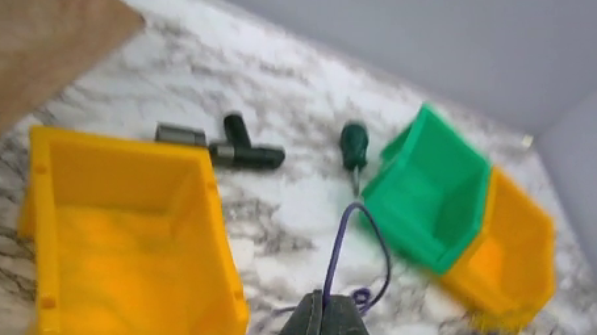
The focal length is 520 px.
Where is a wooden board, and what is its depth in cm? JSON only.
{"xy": [30, 21], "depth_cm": 43.7}
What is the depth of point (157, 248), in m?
0.410
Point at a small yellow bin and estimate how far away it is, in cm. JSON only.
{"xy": [142, 310], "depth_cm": 37.9}
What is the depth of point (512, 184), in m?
0.665
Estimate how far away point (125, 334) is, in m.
0.363
